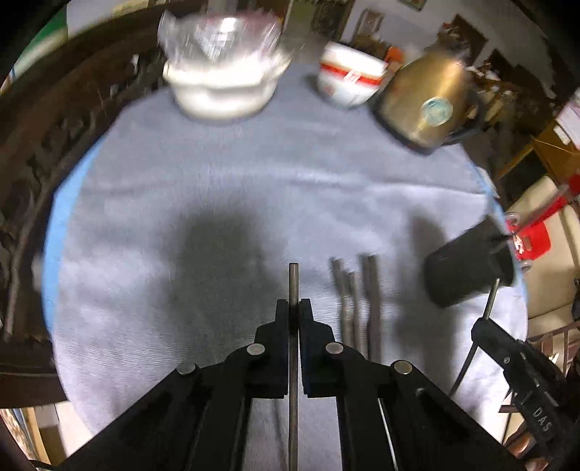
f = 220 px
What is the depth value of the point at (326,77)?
32 centimetres
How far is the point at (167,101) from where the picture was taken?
29 centimetres
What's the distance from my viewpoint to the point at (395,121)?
33 centimetres
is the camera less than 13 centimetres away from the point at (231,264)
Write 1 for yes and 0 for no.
0
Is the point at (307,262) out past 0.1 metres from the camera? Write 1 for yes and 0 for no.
1
